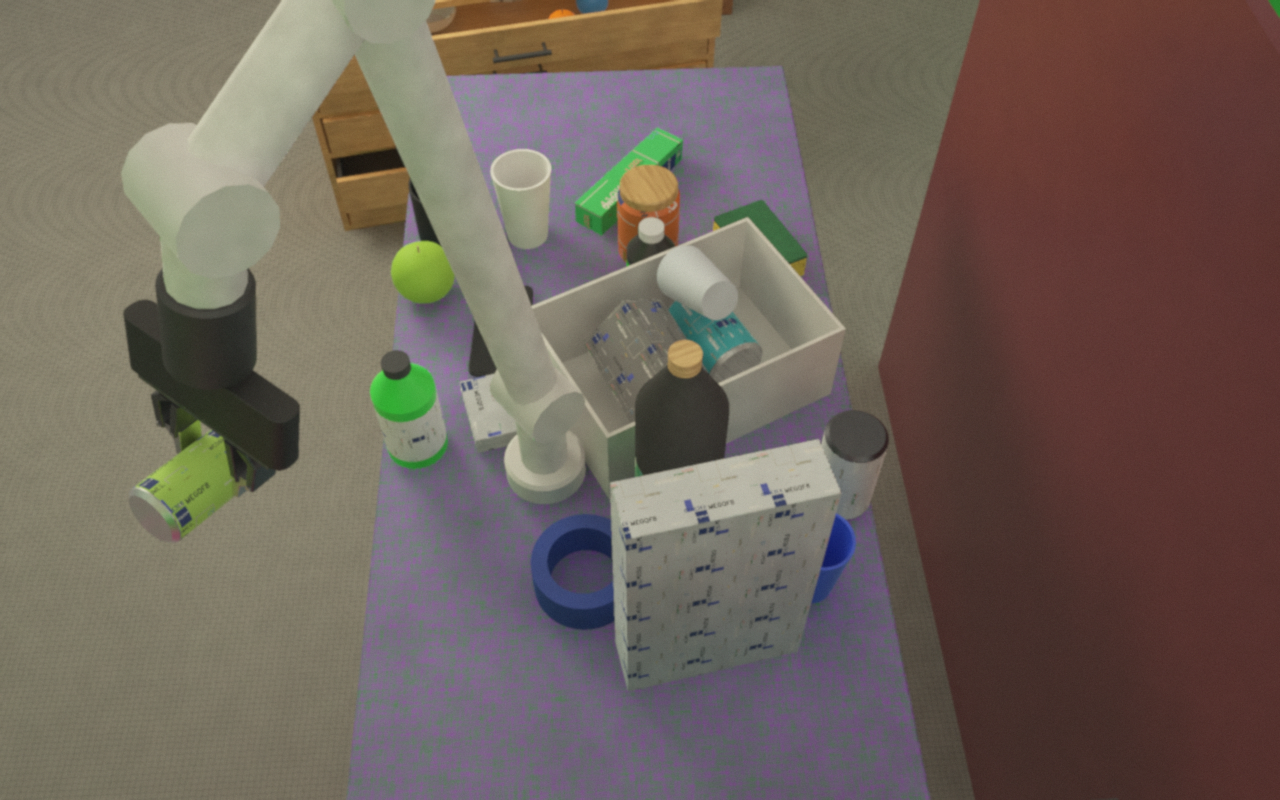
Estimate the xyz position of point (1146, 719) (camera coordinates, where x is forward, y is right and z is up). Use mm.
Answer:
(1221, 549, -346)

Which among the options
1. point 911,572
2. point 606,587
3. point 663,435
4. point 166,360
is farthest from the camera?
point 911,572

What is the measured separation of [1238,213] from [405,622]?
88.8cm

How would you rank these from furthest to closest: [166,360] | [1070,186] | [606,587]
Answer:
[1070,186], [606,587], [166,360]

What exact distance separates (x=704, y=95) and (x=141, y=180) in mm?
1113

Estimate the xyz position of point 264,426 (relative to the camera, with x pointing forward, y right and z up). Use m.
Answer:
(0.798, -0.266, -0.019)

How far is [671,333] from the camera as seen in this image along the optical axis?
4.186 ft

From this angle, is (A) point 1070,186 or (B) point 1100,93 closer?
(B) point 1100,93

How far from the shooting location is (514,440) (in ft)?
4.13

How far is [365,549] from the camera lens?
6.861ft

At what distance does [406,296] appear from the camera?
1395 millimetres

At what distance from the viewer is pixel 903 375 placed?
2.15 meters

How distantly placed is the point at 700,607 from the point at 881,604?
26.5 cm

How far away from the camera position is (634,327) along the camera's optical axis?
49.14 inches

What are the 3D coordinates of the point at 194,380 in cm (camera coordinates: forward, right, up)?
(78.2, -30.9, 1.4)

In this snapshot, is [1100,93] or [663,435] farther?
[1100,93]

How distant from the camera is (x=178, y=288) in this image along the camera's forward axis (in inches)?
28.65

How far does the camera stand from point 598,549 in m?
1.21

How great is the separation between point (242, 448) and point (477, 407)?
477 mm

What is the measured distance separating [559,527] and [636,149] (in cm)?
60.8

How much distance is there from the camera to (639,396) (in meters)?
1.04

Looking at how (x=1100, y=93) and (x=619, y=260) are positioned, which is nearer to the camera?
(x=1100, y=93)

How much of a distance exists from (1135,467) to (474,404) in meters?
0.74
